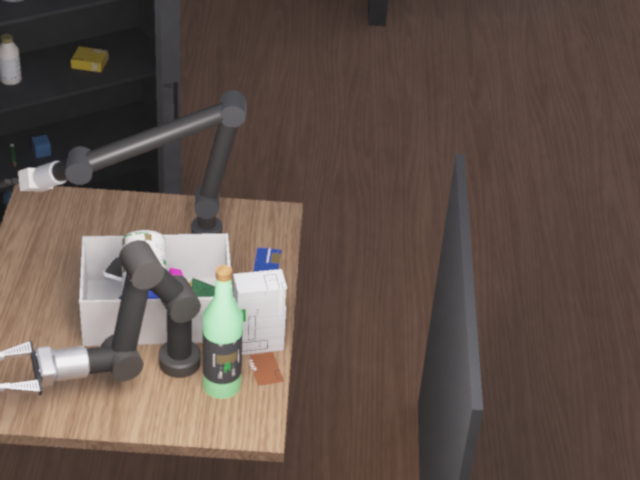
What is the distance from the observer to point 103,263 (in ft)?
9.408

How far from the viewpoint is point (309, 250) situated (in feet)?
13.182

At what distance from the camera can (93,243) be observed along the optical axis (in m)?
2.830

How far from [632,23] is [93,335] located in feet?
10.096

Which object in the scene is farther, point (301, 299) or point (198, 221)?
point (301, 299)

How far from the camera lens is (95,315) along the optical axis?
2.696 m

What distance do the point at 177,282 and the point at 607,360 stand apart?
159.4 centimetres

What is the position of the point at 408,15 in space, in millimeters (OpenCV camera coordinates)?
(330, -838, 5086)

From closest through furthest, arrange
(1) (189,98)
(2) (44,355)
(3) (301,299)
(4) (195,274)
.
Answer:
(2) (44,355)
(4) (195,274)
(3) (301,299)
(1) (189,98)

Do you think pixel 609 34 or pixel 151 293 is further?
pixel 609 34

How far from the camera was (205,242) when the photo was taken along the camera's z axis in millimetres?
2859

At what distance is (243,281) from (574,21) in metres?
2.841

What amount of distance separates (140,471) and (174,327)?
0.835 meters

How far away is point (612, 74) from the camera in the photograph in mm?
4855

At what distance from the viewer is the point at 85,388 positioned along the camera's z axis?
8.720 feet

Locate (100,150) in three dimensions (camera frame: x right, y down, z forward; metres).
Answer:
(-0.443, -0.181, 2.748)

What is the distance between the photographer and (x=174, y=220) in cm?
306.7
